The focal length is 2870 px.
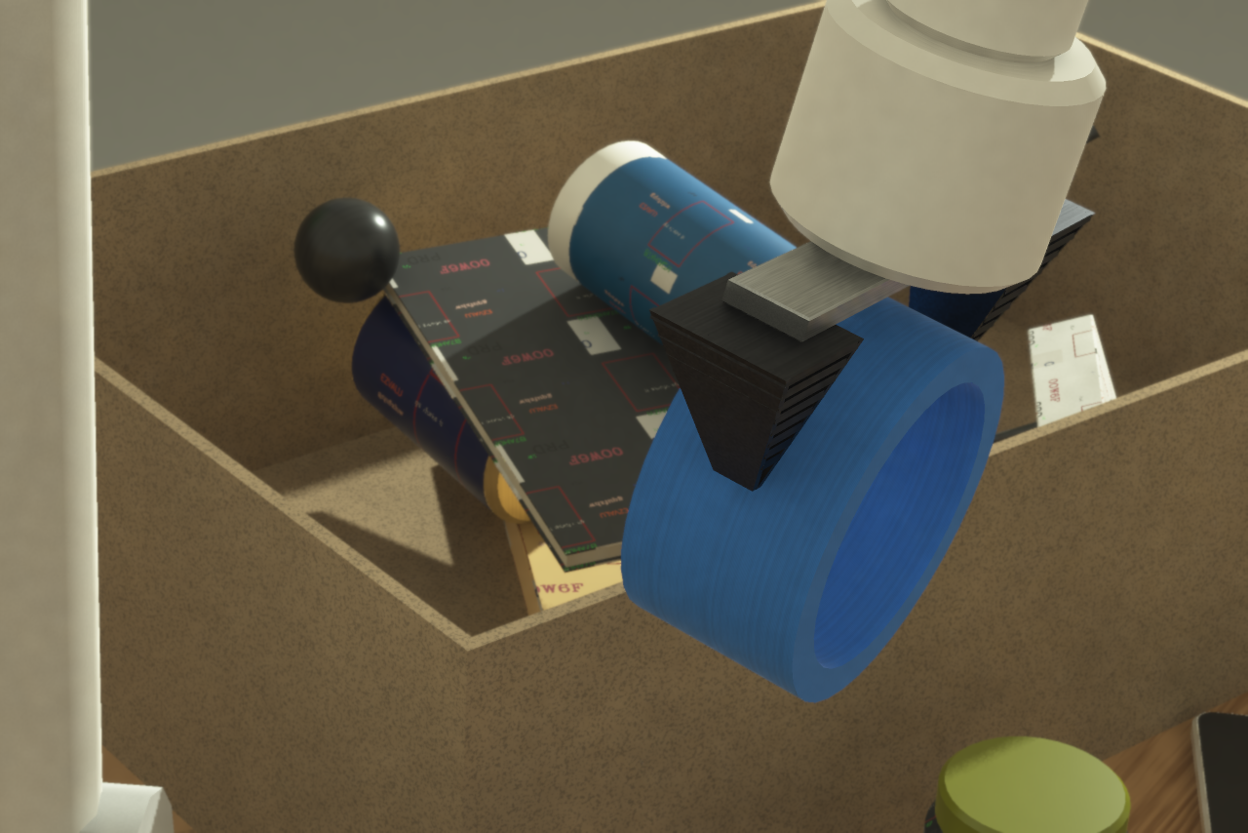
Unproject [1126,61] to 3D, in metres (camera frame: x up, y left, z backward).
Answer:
(0.176, -0.250, -1.427)

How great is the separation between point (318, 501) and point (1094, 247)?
0.43m

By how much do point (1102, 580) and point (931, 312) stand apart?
1.426 feet

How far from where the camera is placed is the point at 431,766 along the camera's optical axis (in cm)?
94.7

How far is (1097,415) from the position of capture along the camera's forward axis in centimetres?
107.9

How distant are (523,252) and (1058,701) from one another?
329 millimetres

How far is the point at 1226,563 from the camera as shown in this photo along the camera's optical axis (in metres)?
1.18

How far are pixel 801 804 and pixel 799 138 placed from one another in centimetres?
46.7

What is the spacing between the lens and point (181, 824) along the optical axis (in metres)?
1.10

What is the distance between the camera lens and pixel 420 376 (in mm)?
1264

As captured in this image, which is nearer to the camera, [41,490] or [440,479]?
[41,490]

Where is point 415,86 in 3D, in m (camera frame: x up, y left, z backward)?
(0.452, 0.285, -3.937)

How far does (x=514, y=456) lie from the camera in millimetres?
1172

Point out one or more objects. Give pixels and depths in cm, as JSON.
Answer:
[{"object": "ball", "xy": [346, 250], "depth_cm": 124.1}]

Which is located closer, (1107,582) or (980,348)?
(980,348)

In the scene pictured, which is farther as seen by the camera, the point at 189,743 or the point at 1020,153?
the point at 189,743

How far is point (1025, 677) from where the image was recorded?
1.12 metres

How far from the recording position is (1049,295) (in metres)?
1.51
